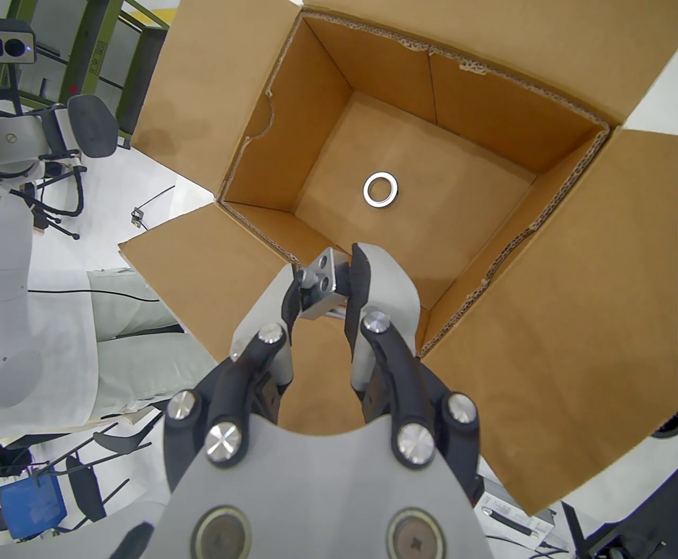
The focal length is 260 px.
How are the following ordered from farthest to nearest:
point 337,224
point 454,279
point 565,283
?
point 337,224 > point 454,279 > point 565,283

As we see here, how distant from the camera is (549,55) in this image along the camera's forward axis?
15.5 centimetres

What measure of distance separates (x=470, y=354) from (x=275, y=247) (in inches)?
8.68

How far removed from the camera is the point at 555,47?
151 mm

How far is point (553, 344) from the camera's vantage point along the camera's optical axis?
15.2 cm

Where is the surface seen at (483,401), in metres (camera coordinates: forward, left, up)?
(0.176, -0.115, -0.097)

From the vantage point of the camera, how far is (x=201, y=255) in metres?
0.265

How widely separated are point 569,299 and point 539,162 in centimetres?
18.7

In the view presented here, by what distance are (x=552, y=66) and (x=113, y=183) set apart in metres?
2.540

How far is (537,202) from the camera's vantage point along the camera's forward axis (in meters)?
0.212

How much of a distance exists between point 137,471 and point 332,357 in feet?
8.256

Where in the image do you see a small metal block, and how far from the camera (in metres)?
(323, 280), 0.111 metres

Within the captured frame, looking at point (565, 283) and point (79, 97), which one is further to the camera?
point (79, 97)

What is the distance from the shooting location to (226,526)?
0.147 ft

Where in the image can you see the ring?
[380,189]

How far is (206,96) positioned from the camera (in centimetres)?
28.1

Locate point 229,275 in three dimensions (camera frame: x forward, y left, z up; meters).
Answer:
(0.255, 0.099, -0.006)

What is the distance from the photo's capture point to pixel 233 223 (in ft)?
1.006

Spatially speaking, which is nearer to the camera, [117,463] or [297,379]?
[297,379]
